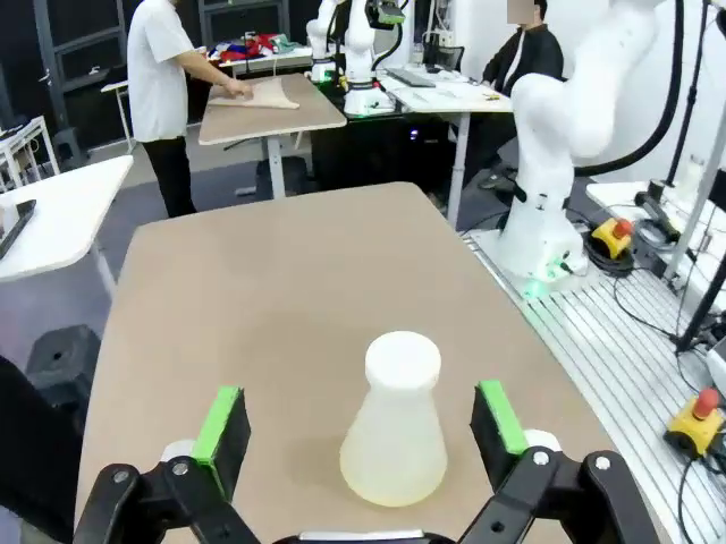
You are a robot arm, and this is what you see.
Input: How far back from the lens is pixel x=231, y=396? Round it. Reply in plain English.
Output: From where the picture was taken, pixel x=231, y=396 is about 13 cm away.
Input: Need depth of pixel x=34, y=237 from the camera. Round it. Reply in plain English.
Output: The estimated depth of pixel x=34, y=237 from the camera is 77 cm.
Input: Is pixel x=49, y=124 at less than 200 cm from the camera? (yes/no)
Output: no
